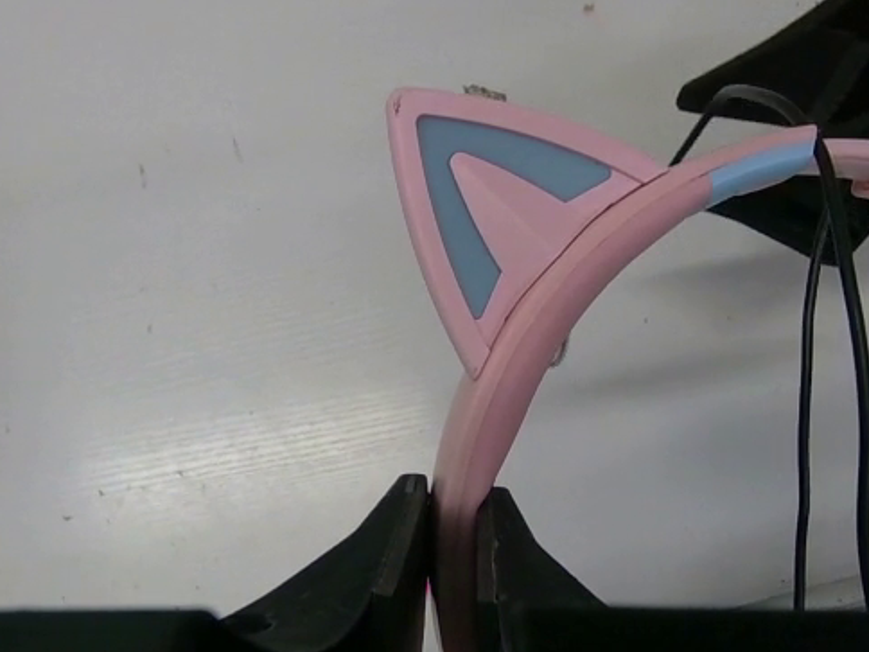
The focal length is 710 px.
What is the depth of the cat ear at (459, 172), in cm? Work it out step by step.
Actual span ≈ 4.2 cm
Opposite edges: (388, 108), (554, 259)
Span in the image = √((554 - 388)² + (259 - 108)²) = 224 px
Depth = focal length × actual span / span in the image = 710 × 4.2 / 224 = 13.3 cm
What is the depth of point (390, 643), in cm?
8.6
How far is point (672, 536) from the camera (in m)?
0.48
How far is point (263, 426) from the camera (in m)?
0.46
